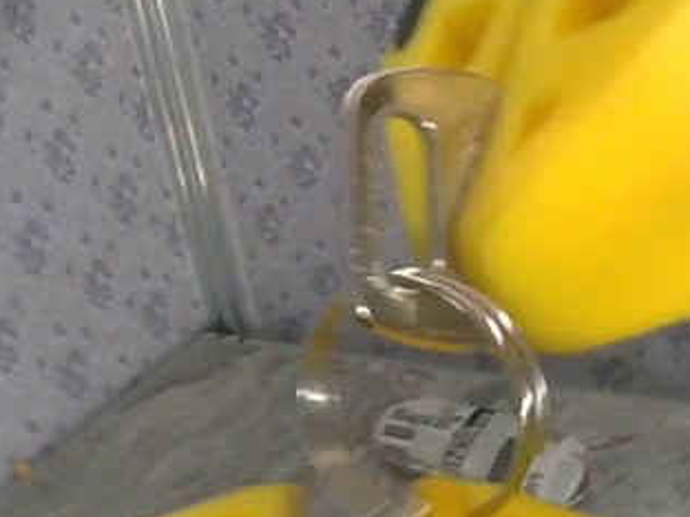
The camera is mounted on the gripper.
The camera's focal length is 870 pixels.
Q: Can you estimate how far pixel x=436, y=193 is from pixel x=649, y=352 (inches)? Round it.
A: 28 in.
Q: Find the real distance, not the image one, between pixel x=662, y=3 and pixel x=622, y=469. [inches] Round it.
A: 23 in.
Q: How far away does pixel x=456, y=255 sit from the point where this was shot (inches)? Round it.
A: 3 in.
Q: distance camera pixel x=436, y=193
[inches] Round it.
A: 3 in.
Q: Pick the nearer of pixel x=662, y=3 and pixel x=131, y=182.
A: Pixel x=662, y=3.
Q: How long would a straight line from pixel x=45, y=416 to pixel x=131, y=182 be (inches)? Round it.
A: 9 in.
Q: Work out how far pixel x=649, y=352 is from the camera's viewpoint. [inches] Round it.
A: 29 in.
